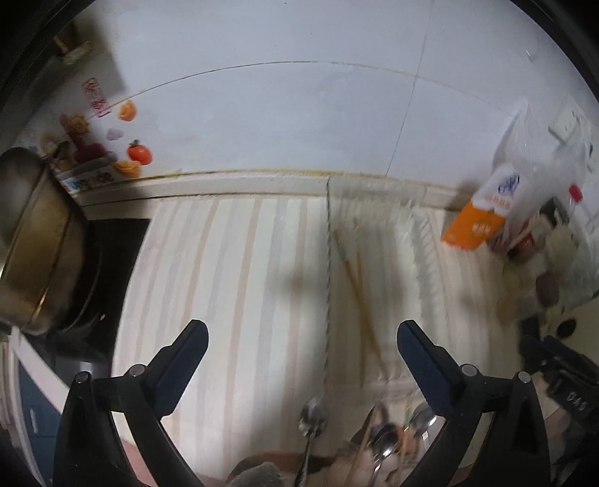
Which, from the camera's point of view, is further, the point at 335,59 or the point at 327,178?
the point at 327,178

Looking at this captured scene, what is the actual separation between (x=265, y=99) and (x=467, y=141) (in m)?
0.30

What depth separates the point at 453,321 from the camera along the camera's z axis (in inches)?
11.27

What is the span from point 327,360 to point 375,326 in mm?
80

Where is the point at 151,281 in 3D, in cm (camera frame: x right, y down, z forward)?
(-25.0, 4.6, 32.3)

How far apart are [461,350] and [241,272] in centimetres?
36.0

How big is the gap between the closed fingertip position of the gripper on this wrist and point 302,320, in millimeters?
177

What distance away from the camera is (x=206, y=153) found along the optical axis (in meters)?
0.34

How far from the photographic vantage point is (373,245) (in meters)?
0.34

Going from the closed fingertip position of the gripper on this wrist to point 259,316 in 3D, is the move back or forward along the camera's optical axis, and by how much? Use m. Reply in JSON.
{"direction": "forward", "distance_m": 0.171}

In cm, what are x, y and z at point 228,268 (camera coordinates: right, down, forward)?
(-10.9, 2.1, 33.3)

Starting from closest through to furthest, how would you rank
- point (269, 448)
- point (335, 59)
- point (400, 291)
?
point (335, 59)
point (269, 448)
point (400, 291)

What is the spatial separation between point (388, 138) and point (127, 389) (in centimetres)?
37.0

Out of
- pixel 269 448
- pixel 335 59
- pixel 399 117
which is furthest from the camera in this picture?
pixel 399 117

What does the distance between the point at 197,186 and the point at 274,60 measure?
0.28m

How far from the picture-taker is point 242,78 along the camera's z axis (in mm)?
219

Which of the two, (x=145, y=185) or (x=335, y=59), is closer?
(x=335, y=59)

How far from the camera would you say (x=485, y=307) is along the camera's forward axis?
0.953 feet

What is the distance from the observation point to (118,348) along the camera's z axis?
269 mm

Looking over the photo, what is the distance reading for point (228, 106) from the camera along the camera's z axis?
25.9 centimetres

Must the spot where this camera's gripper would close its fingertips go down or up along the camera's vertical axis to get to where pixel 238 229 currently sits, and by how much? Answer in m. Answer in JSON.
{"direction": "up", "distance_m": 0.074}

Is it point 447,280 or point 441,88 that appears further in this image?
point 447,280

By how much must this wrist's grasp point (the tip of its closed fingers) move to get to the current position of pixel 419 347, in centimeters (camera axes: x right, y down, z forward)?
(4.8, 0.3, -5.1)

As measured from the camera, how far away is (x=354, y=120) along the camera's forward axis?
271 millimetres

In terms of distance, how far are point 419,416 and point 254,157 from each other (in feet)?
1.54

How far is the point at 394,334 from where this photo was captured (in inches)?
11.23

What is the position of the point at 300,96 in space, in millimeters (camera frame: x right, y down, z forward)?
(-1, -201, 244)
